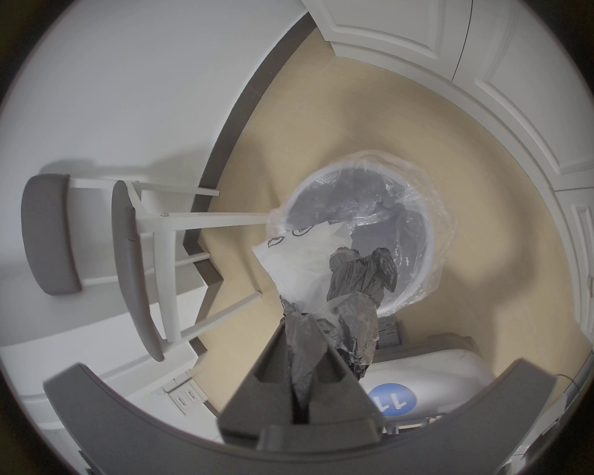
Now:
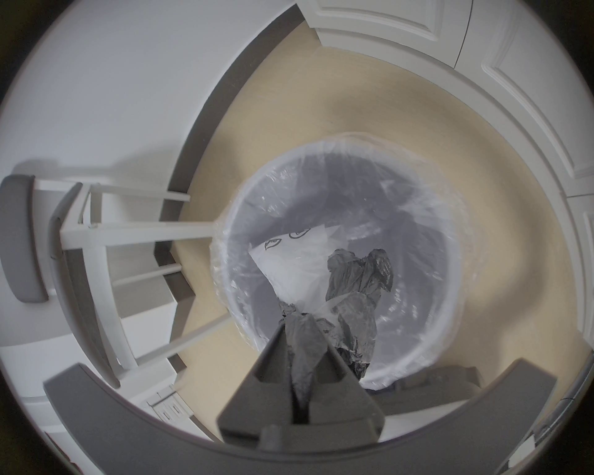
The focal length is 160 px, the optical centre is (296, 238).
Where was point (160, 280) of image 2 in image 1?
[191, 267]
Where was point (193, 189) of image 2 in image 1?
[221, 185]
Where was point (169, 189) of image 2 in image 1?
[200, 186]
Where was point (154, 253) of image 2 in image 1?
[183, 244]
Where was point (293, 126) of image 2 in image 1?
[314, 131]
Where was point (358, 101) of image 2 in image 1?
[368, 110]
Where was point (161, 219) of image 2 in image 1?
[191, 212]
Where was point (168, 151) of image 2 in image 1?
[200, 152]
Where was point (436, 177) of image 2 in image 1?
[432, 174]
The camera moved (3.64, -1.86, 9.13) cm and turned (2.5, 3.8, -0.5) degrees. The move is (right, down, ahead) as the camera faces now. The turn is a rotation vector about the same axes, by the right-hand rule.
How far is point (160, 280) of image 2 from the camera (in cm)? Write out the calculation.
Match in image 1: (191, 267)
Lens distortion: too large to triangulate
Depth by eye ~ 55.0 cm
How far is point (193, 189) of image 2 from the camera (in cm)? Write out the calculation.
Match in image 1: (221, 185)
Lens distortion: too large to triangulate
Depth by eye ~ 57.1 cm
